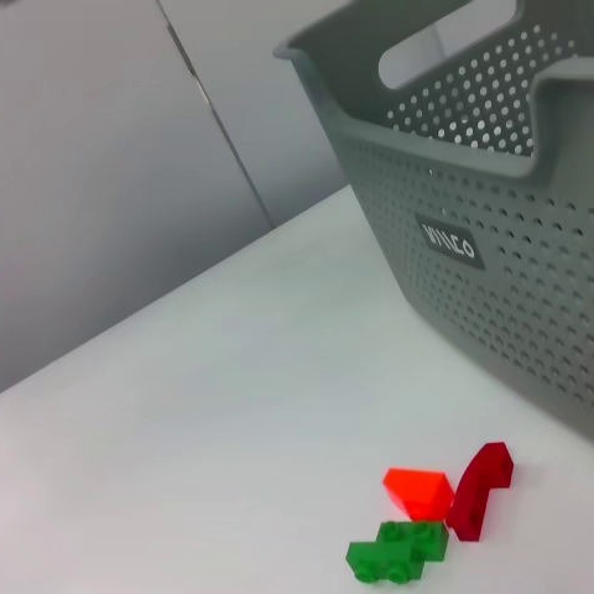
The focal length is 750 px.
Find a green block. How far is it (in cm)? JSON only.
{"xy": [428, 537], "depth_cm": 34.2}
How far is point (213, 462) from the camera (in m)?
0.479
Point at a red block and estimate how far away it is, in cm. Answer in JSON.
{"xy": [489, 470], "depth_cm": 35.8}
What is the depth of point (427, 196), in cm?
35.3
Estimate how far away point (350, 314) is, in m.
0.556
